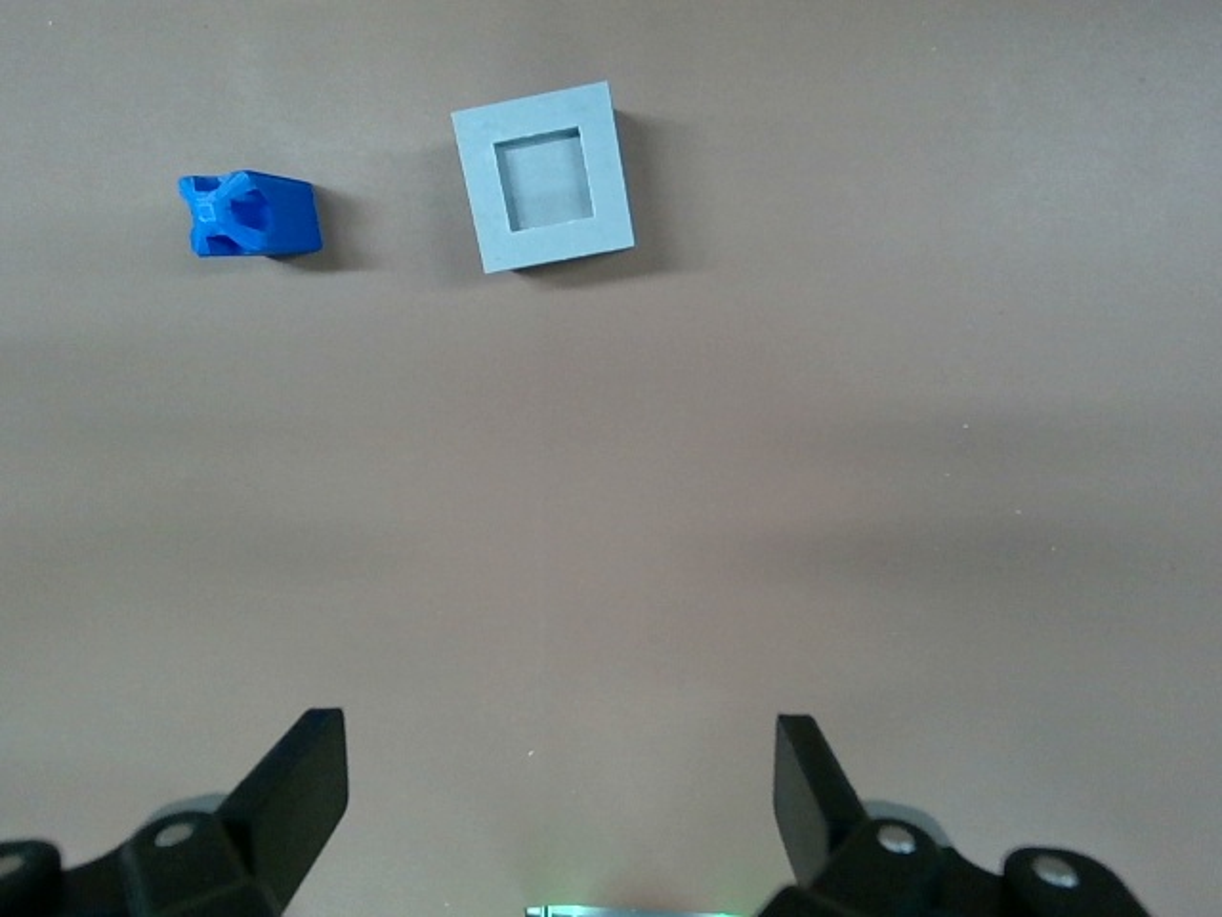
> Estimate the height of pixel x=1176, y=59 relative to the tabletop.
Its height is 0.000 metres.
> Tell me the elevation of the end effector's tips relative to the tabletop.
I'd estimate 0.389 metres.
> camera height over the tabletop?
It's 0.524 metres up.
